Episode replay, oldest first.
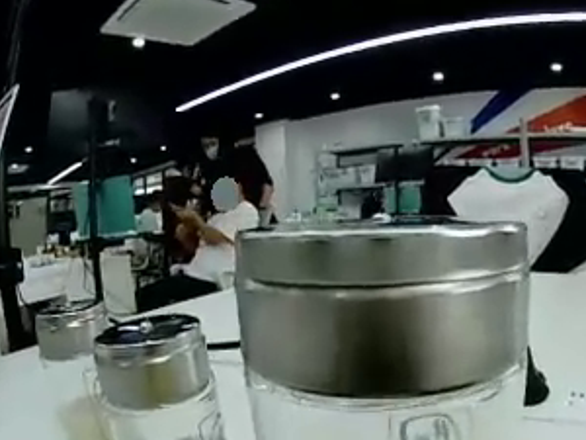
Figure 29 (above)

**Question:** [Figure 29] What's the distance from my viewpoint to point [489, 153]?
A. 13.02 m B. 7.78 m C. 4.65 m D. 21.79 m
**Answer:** C

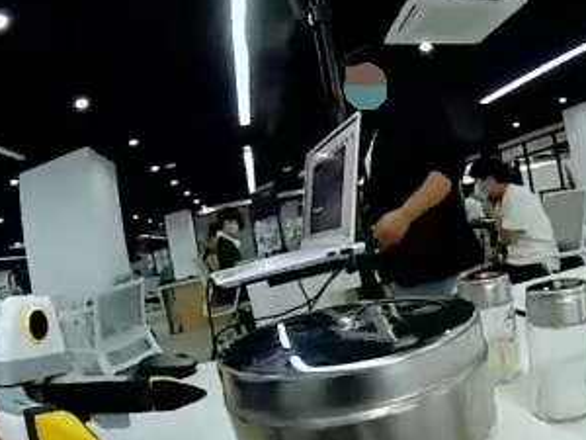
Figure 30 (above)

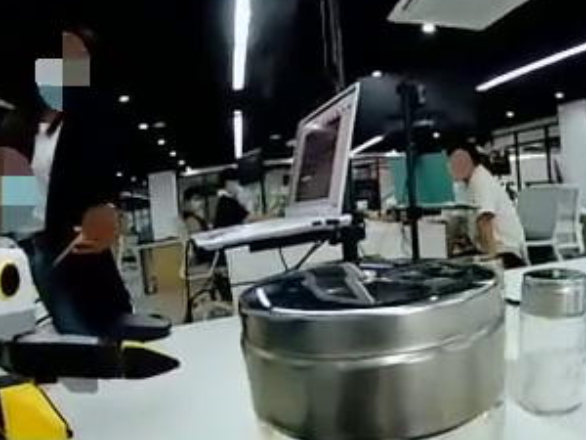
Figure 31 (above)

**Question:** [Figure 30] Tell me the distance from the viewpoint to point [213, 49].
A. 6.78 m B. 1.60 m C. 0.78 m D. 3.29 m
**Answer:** D

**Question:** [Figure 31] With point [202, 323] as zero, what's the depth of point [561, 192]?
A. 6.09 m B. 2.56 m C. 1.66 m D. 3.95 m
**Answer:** C

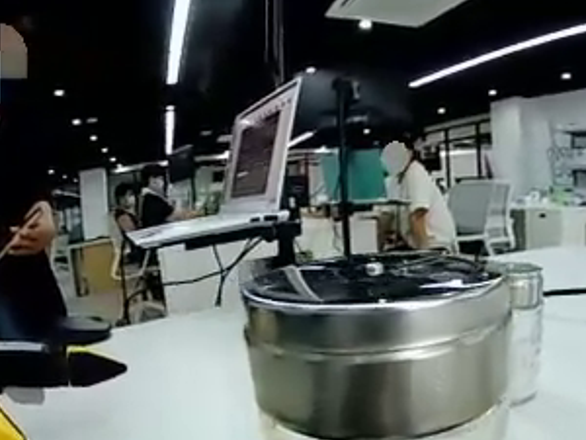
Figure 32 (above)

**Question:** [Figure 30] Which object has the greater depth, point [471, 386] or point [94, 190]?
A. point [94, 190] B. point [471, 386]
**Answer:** A

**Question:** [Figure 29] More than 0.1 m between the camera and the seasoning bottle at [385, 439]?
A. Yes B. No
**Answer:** B

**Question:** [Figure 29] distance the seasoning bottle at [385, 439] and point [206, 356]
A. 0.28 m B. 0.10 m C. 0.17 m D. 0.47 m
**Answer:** B

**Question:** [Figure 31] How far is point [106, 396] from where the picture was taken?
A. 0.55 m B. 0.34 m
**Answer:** B

